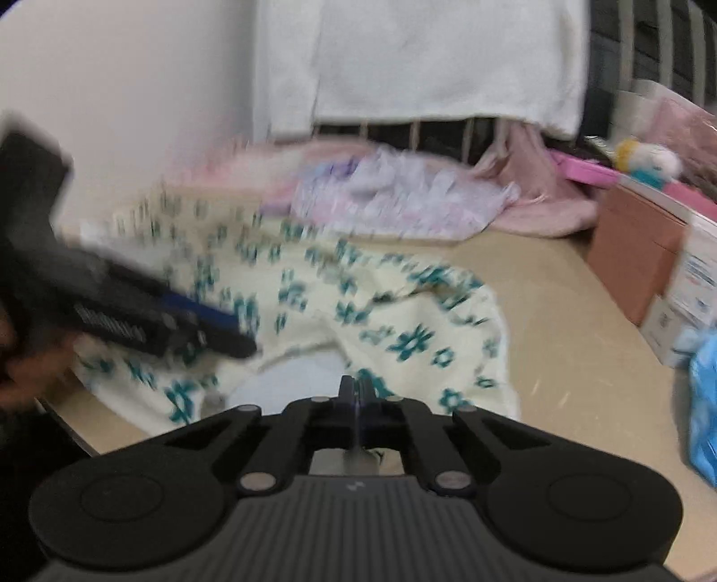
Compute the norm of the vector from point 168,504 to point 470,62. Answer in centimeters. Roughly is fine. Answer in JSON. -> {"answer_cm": 79}
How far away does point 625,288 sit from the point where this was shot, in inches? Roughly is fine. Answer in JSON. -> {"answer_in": 12}
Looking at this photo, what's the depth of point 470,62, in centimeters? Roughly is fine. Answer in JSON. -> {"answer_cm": 54}
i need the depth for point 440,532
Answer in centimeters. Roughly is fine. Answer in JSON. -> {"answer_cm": 4}
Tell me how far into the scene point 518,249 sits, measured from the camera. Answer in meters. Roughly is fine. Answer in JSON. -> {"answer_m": 0.45}
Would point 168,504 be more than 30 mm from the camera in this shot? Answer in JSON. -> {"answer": true}
